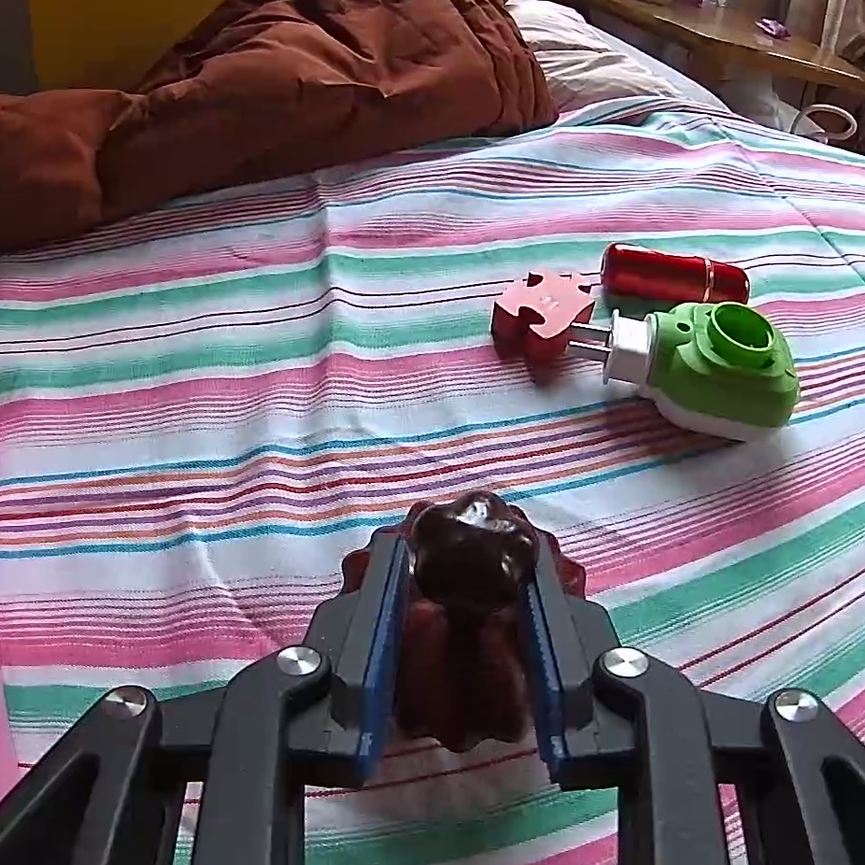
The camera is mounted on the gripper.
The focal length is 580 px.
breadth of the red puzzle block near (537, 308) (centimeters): 3.8
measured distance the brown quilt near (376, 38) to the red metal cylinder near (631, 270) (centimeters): 25.1
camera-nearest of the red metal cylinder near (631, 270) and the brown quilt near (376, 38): red metal cylinder
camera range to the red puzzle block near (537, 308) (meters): 0.230
